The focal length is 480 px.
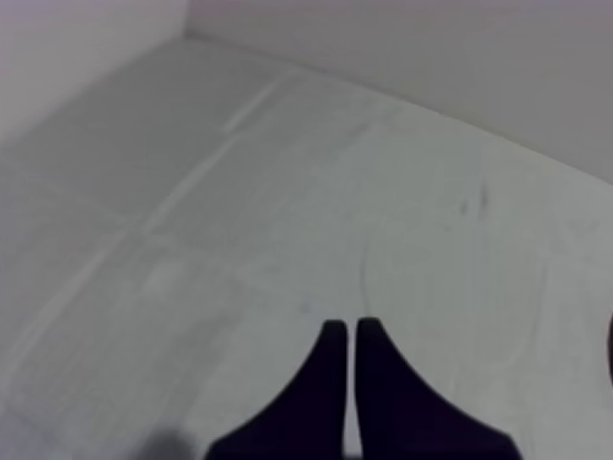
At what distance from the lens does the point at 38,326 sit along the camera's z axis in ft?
0.984

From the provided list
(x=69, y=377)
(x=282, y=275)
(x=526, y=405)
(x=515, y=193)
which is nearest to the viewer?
(x=69, y=377)

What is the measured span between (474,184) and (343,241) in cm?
20.7

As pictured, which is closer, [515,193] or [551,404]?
[551,404]

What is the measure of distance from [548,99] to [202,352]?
0.557 metres

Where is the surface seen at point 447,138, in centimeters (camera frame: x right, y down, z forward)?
(18.3, -12.0, 59.4)

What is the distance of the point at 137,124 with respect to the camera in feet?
1.643

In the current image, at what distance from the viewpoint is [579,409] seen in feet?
1.030

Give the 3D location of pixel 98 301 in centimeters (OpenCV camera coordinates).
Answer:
(-15.6, 5.3, 32.7)

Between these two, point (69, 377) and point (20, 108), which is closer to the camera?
point (69, 377)

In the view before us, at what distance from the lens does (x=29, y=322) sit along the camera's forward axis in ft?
0.984

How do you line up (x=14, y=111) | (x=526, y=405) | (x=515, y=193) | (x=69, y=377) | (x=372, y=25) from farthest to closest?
(x=372, y=25), (x=515, y=193), (x=14, y=111), (x=526, y=405), (x=69, y=377)

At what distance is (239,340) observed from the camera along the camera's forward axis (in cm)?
32.5

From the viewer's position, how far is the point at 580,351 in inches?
14.24

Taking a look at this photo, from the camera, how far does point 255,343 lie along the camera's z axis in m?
0.325

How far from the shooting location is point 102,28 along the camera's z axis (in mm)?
526

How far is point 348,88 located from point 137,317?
453mm

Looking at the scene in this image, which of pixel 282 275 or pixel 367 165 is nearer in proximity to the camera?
pixel 282 275

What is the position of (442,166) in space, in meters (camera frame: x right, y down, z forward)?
(0.159, -0.075, 0.539)

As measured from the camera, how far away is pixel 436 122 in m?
0.621

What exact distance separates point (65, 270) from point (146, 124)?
0.223 metres

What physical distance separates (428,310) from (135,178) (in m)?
0.295

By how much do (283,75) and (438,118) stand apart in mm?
227
